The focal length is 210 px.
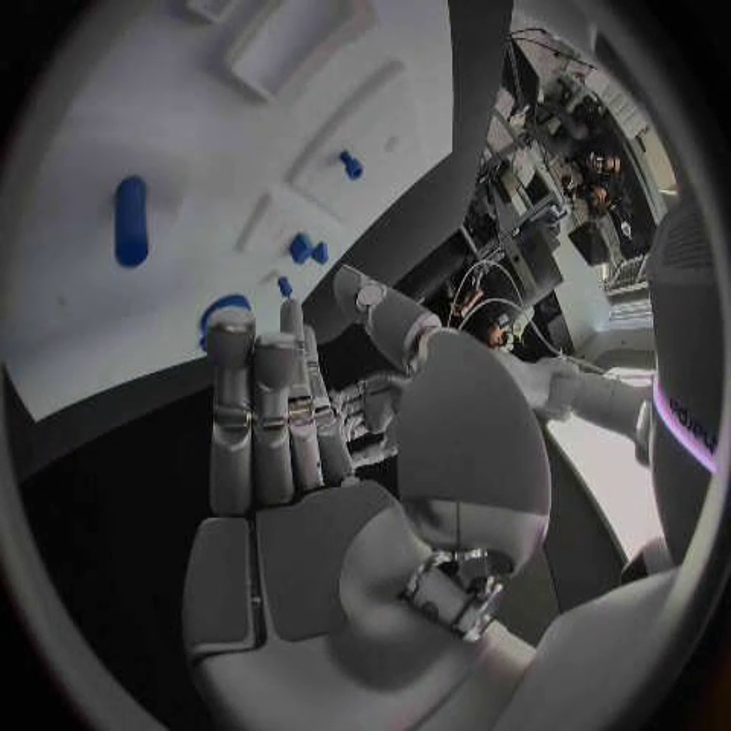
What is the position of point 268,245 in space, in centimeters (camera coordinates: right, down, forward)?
(-9.0, -9.4, 17.8)

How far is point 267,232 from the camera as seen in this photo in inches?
6.35

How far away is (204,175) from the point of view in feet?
0.271

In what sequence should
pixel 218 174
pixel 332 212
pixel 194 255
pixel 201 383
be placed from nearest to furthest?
pixel 218 174
pixel 194 255
pixel 332 212
pixel 201 383

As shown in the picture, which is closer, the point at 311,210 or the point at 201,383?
the point at 311,210

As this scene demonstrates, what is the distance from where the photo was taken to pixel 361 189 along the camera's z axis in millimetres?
189

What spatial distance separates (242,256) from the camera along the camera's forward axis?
165mm

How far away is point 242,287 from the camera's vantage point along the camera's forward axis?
20.0 centimetres

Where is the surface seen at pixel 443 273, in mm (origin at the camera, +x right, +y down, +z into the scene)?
(586, -510, 1300)

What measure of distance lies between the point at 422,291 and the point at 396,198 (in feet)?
3.973

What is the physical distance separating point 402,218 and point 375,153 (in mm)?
182

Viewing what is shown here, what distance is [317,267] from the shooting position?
0.923ft

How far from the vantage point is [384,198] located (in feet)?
0.751

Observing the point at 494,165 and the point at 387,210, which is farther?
the point at 494,165

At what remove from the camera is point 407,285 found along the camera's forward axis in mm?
1384

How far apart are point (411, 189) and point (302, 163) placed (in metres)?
0.188

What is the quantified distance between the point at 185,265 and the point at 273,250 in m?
0.089

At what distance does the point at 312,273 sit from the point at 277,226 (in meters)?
0.124

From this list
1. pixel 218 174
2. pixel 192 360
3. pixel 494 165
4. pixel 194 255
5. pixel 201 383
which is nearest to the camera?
pixel 218 174

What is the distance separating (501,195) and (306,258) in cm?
149.7

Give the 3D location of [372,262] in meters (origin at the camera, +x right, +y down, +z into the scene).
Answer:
(0.027, -0.172, 0.409)

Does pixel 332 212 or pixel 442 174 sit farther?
pixel 442 174

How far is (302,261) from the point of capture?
0.194 meters
